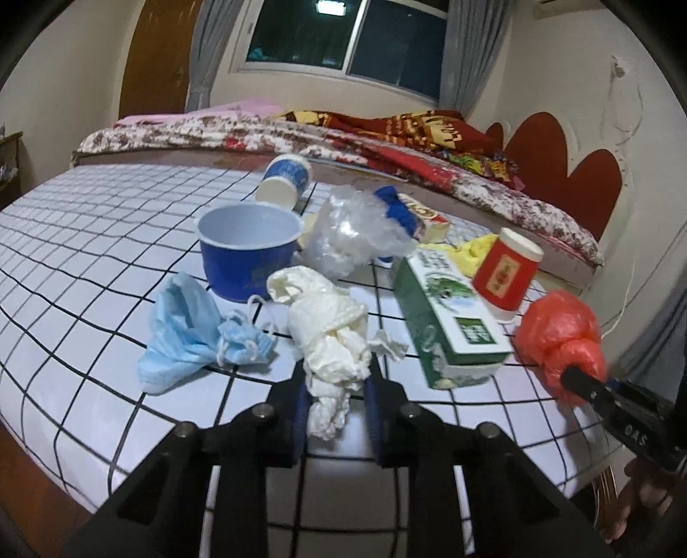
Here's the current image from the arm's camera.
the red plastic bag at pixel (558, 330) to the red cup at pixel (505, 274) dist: 0.08 meters.
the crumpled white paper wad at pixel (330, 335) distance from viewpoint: 0.11 meters.
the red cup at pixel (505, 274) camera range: 0.21 meters.
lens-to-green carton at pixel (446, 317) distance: 0.16 meters.
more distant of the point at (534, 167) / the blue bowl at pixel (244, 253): The point at (534, 167).
